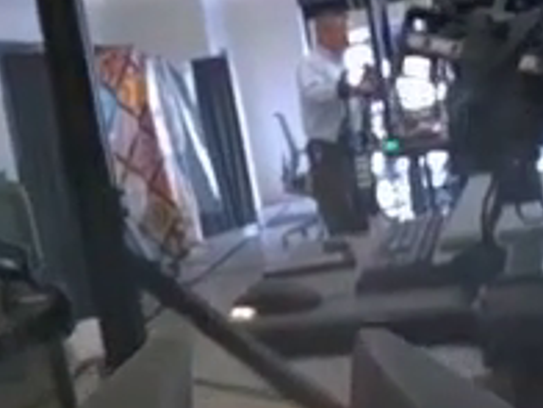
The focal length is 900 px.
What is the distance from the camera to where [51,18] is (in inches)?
31.27

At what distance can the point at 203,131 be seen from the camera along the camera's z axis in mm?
6078

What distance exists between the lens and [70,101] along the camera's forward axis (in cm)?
80.0

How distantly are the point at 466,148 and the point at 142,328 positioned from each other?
0.332 meters

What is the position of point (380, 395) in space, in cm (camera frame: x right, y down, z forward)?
(1.1, 2.0, 9.3)

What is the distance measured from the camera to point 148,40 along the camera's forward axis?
5836 millimetres

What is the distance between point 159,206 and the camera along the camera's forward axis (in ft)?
19.903

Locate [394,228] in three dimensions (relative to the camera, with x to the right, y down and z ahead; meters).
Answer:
(0.206, 0.042, 1.563)

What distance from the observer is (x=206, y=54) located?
5.915m

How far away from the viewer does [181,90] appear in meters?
6.014

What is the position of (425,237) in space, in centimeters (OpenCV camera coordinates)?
(23.1, 5.1, 140.1)

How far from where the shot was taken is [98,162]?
80.6 centimetres

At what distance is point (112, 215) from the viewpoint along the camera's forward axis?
811mm

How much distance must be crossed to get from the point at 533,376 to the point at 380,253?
0.595 m
